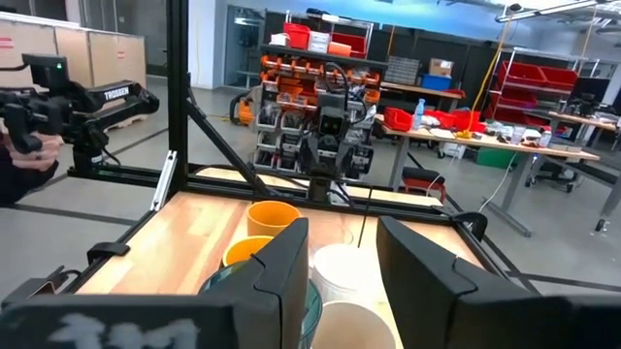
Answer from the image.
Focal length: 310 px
**gap between jaw tips and the cup at pixel (273, 214)?**
38.5 cm.

